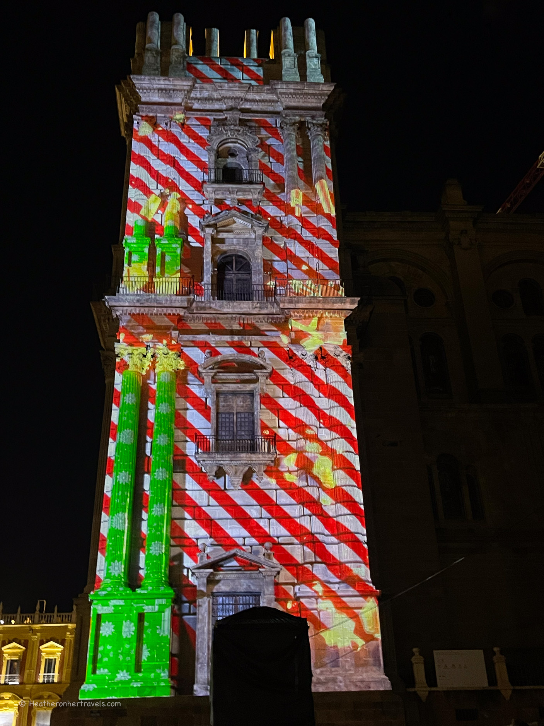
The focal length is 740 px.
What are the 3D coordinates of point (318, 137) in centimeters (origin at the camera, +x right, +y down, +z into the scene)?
(209, -1019, 3372)

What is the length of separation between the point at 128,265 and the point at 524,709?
2153 centimetres

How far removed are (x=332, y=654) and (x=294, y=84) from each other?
24668mm

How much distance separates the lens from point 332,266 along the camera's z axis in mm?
30844

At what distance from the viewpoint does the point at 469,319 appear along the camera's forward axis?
119 feet

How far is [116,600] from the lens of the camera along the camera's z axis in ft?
78.2

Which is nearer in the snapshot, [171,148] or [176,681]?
[176,681]

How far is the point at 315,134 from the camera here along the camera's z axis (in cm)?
3384

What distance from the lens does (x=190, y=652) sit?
23.9m

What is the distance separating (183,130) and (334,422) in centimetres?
1545

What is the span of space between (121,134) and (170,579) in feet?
78.4

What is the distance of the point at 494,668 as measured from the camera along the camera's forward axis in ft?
86.9

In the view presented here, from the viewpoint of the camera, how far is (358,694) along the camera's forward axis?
23.0 meters

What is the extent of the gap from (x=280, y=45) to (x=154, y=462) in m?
22.4

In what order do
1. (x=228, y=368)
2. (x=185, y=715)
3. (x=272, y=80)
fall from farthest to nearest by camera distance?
(x=272, y=80), (x=228, y=368), (x=185, y=715)

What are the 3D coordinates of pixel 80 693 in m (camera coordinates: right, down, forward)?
(-5.80, 9.98, 22.50)

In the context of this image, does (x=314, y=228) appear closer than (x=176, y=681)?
No

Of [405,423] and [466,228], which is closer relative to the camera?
[405,423]

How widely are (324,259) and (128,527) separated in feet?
44.3

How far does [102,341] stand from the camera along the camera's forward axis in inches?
1328

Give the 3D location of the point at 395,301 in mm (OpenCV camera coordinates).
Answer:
(5807, -2895, 34906)

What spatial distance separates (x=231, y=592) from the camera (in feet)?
80.9

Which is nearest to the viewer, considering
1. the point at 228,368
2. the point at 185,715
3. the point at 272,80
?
the point at 185,715
